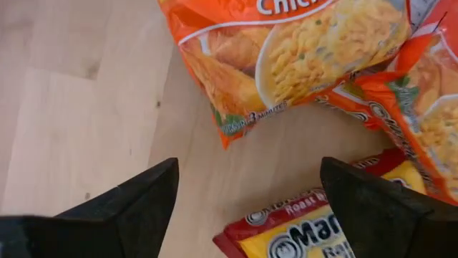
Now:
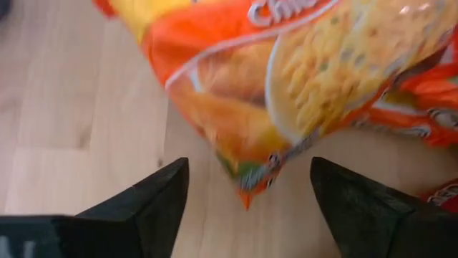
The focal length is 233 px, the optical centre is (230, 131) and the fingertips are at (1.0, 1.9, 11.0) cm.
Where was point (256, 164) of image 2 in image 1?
[238, 118]
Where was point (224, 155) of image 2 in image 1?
[216, 107]
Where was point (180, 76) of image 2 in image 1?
[192, 39]
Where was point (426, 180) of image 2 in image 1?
[359, 153]
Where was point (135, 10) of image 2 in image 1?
out of view
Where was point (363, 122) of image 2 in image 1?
[324, 102]
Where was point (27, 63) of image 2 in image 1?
out of view
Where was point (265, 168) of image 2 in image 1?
[244, 121]
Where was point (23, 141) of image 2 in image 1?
[35, 63]
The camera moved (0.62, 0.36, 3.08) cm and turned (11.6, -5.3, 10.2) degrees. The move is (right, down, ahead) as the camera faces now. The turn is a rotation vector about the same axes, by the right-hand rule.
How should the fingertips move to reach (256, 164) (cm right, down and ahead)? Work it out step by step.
Same point in image 1: (238, 118)
Lens distortion: small
Without the rotation = (238, 118) rotated by (-11.6, 5.3, -10.2) degrees = (262, 162)
Shift in x = 262 − 256 = 6 px, too small to triangulate
Estimated depth ≈ 8.9 cm
Right of the camera = (x − centre x) × depth / focal length = (256 − 230) × 8.9 / 233 = 1.0 cm
Down from the camera = (y − centre y) × depth / focal length = (164 − 131) × 8.9 / 233 = 1.3 cm
From the fingertips = (right, down, depth) − fingertips = (1.0, 1.3, 8.9) − (1.0, 1.9, 11.0) = (0.0, -0.6, -2.1) cm
If I closed now, would that point be between the fingertips? maybe
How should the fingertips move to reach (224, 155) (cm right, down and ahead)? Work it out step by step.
Same point in image 1: (216, 107)
Lens distortion: small
Without the rotation = (216, 107) rotated by (-11.6, 5.3, -10.2) degrees = (238, 155)
Shift in x = 238 − 224 = 14 px
Pixels from centre = 238 − 230 = 8 px
Depth = (focal length × move right − pixels from centre × move ahead) / shift = (233 × 0.62 − 8 × 3.08) / 14 = (144.46 − 24.64) / 14 = 119.82 / 14 = 8.6 cm
Right of the camera = (x − centre x) × depth / focal length = (224 − 230) × 8.6 / 233 = -0.2 cm
Down from the camera = (y − centre y) × depth / focal length = (155 − 131) × 8.6 / 233 = 0.9 cm
From the fingertips = (right, down, depth) − fingertips = (-0.2, 0.9, 8.6) − (1.0, 1.9, 11.0) = (-1.2, -1.0, -2.4) cm
If I closed now, would that point be between the fingertips? no
